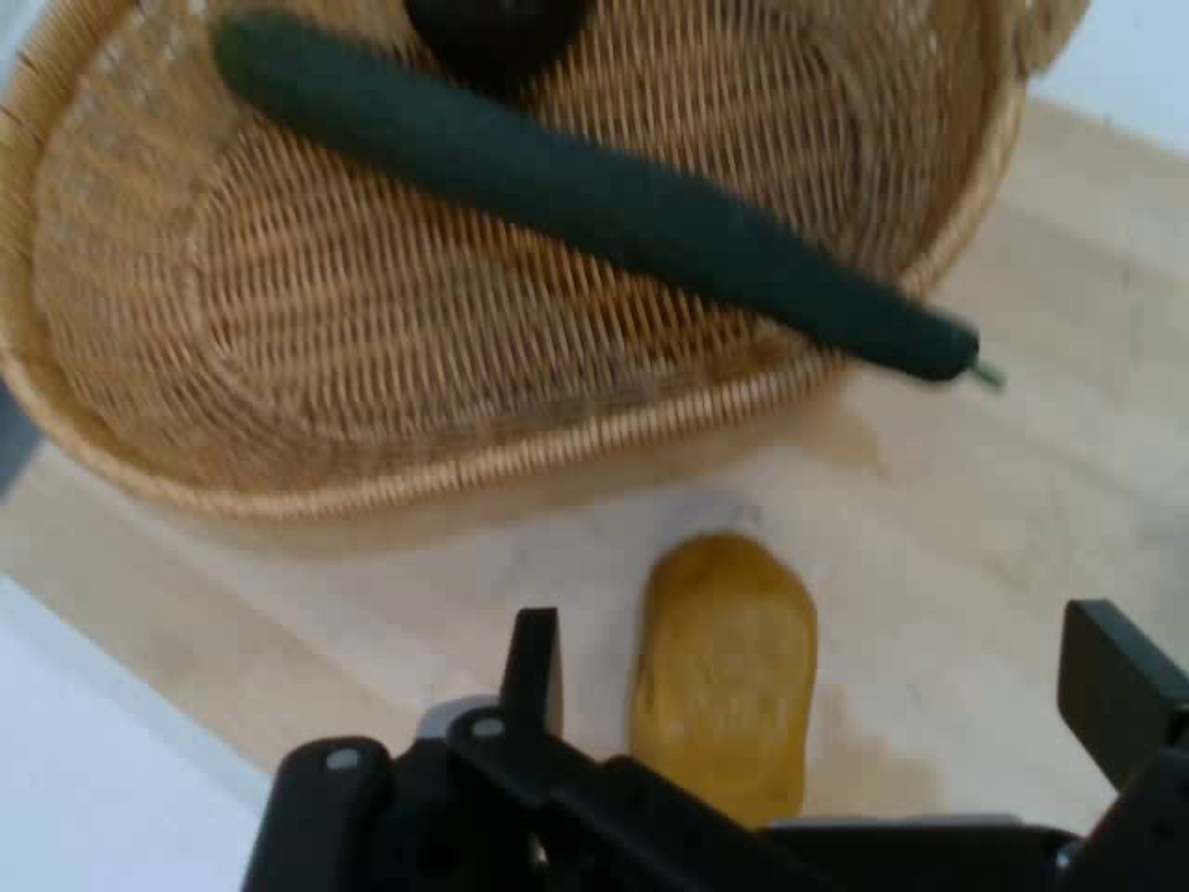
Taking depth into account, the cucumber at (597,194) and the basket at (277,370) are 6 inches apart.
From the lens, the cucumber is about 14 inches away.
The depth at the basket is 17 inches.
